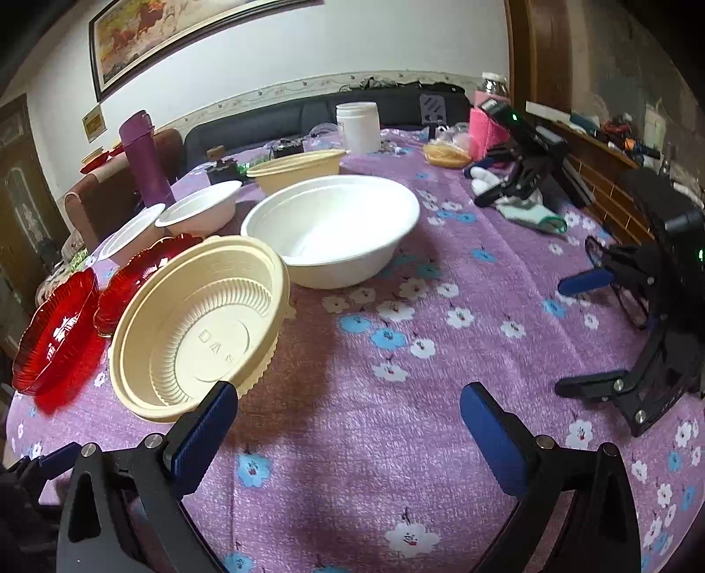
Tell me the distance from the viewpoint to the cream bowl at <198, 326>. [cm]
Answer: About 19.4 cm
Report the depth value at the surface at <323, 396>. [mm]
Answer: About 161 mm
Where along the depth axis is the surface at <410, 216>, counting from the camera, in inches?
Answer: About 7.8 in
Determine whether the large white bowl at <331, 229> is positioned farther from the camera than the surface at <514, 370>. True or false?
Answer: True
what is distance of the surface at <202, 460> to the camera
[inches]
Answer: About 2.7 in
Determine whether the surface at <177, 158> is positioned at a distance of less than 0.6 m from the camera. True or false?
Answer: False
